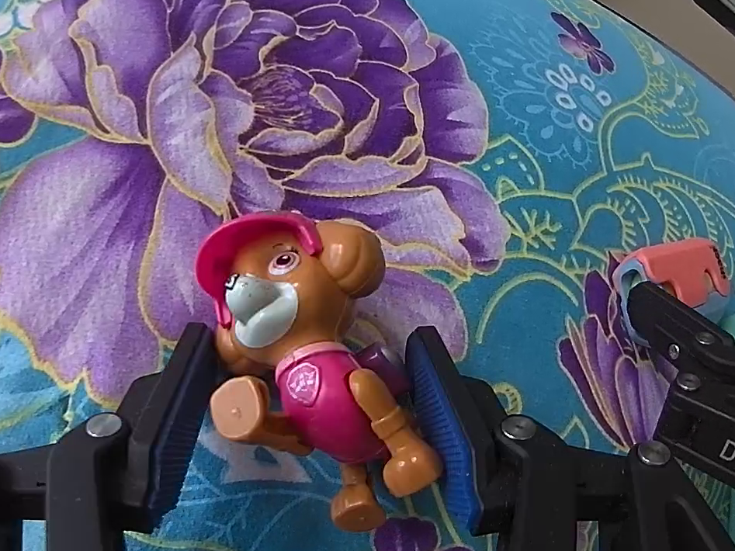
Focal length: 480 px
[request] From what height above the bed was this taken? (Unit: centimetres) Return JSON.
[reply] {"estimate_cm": 12.7}
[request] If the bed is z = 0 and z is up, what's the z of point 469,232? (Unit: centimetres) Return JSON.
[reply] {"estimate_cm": 0.0}
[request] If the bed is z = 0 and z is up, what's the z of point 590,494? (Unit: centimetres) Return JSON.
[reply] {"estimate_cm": 6.2}
